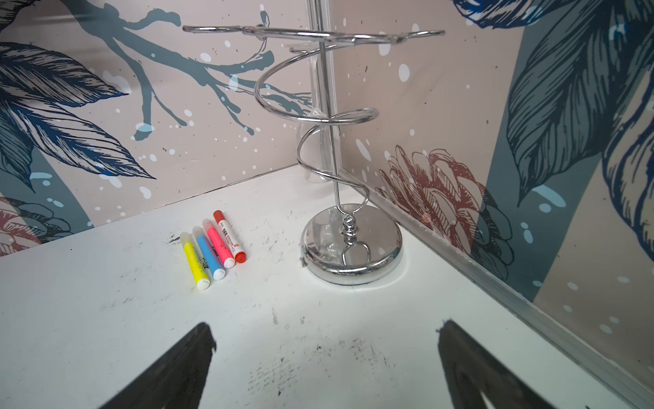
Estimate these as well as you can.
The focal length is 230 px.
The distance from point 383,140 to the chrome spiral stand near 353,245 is 8.8 in.
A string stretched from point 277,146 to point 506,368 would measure 23.3 in.
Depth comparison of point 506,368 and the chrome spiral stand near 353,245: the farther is the chrome spiral stand near 353,245.
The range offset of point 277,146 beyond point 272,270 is 11.2 in.
